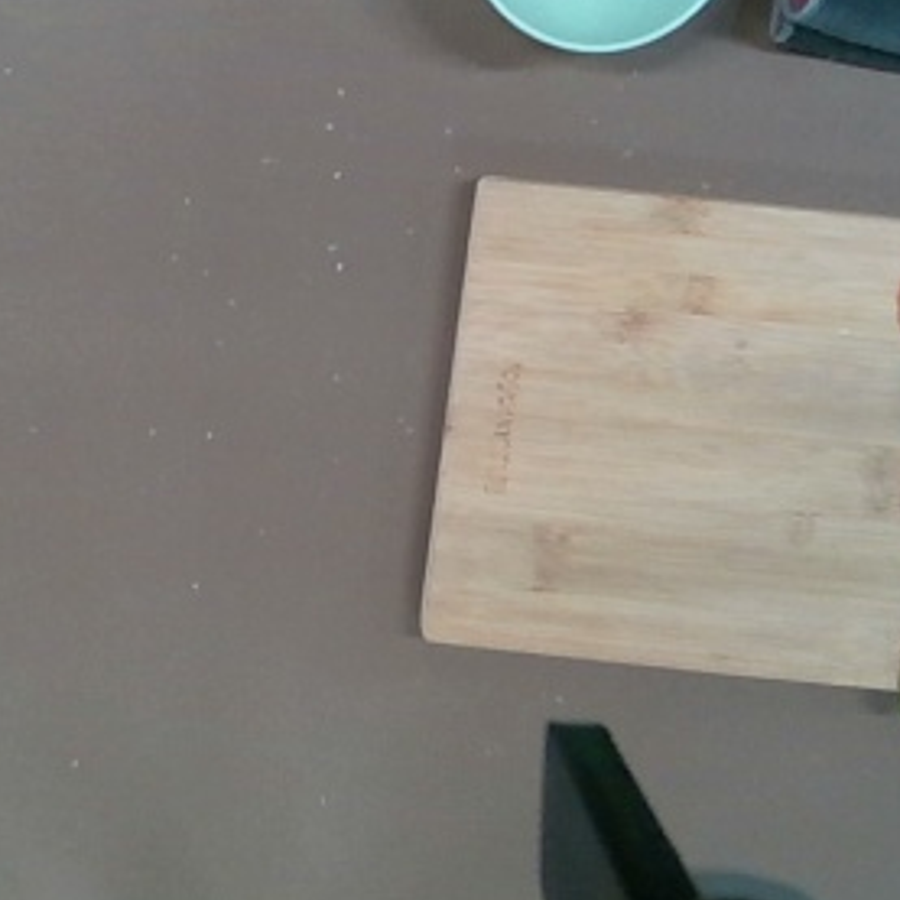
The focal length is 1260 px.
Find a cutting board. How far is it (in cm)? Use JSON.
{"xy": [690, 388], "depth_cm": 60.9}
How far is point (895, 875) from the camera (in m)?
0.670
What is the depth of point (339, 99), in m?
0.605
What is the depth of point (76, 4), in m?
0.603
